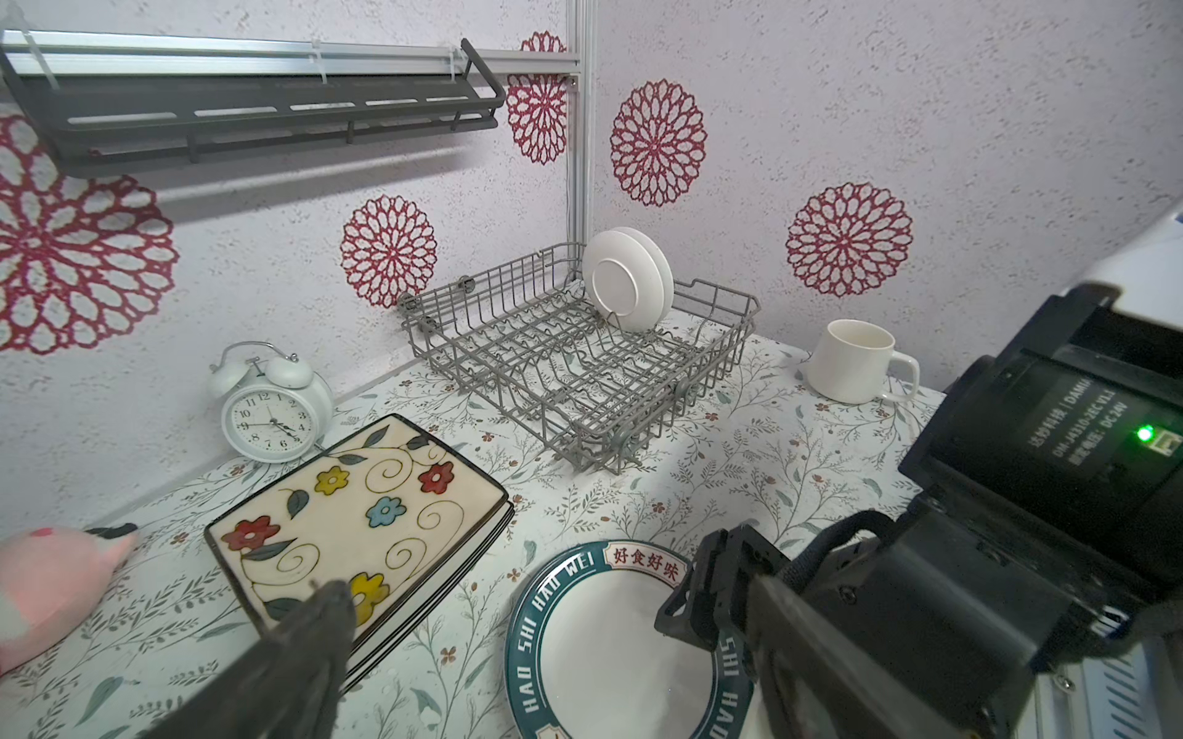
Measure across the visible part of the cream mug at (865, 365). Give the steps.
True size ≈ 10.9 cm
Edges: (851, 403), (880, 328)
Size in pixels = √((880 − 851)² + (403 − 328)²) = 80 px
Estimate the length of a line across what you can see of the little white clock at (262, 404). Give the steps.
True size ≈ 13.2 cm
Edges: (229, 443), (301, 361)
Size in pixels = √((301 − 229)² + (443 − 361)²) = 109 px
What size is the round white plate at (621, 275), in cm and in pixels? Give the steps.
True size ≈ 16.9 cm
Edges: (612, 231), (633, 330)
Size in pixels = √((633 − 612)² + (330 − 231)²) = 101 px
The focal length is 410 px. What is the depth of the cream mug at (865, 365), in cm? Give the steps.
Distance = focal length × true size ÷ size in pixels = 410 × 10.9 ÷ 80 = 55.9 cm
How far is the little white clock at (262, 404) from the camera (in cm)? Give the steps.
Distance = focal length × true size ÷ size in pixels = 410 × 13.2 ÷ 109 = 49.7 cm
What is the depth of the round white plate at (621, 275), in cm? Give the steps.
Distance = focal length × true size ÷ size in pixels = 410 × 16.9 ÷ 101 = 68.6 cm
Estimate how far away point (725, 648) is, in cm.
32.5
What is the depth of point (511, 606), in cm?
38.5
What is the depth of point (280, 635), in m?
0.06
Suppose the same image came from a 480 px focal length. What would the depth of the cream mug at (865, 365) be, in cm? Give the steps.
Distance = focal length × true size ÷ size in pixels = 480 × 10.9 ÷ 80 = 65.4 cm
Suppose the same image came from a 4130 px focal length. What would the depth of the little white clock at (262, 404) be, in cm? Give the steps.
Distance = focal length × true size ÷ size in pixels = 4130 × 13.2 ÷ 109 = 500.1 cm
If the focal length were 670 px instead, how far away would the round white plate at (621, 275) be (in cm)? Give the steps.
Distance = focal length × true size ÷ size in pixels = 670 × 16.9 ÷ 101 = 112.1 cm
